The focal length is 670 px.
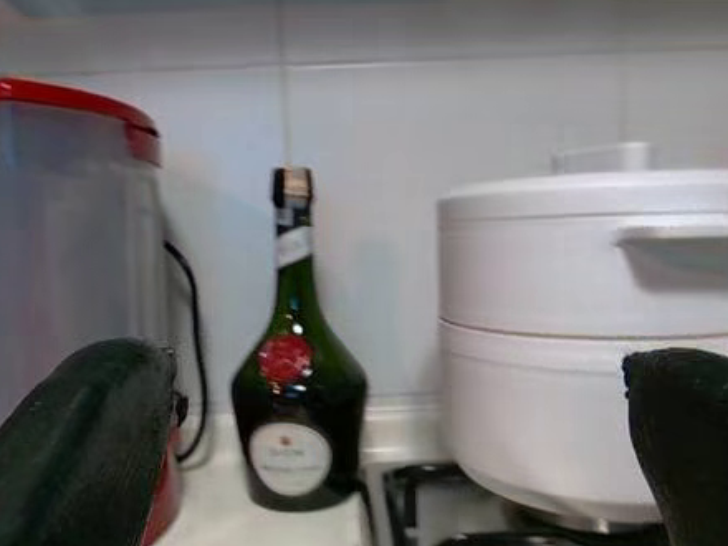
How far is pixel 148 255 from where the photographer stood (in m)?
0.435

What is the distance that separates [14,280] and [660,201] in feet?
1.049

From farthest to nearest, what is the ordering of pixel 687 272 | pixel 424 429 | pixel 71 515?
pixel 424 429 → pixel 687 272 → pixel 71 515

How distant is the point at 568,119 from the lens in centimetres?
58.1

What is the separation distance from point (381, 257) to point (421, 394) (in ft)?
0.400

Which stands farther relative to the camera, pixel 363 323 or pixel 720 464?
pixel 363 323

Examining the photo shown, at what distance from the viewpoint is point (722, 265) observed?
308 mm

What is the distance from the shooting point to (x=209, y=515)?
0.461 meters

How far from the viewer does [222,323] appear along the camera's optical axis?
561 millimetres

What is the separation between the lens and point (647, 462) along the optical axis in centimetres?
9.6

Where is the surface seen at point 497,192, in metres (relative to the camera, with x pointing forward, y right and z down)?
(0.341, 0.067, -0.040)

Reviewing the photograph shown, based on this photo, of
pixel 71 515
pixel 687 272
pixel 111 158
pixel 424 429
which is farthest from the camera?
pixel 424 429

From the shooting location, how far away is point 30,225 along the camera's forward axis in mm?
349

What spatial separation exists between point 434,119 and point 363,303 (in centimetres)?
16.6

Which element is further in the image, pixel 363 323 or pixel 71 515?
pixel 363 323

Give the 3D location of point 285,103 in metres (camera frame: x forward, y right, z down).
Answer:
(0.565, -0.066, -0.141)

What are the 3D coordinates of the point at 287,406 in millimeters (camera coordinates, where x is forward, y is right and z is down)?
(452, -52, 91)

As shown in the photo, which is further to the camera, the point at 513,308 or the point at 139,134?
the point at 139,134

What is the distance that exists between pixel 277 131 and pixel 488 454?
1.088ft

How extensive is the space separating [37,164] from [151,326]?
129mm

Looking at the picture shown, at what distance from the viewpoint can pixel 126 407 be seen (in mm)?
79

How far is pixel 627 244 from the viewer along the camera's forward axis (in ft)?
1.009

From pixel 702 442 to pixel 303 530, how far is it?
0.392m
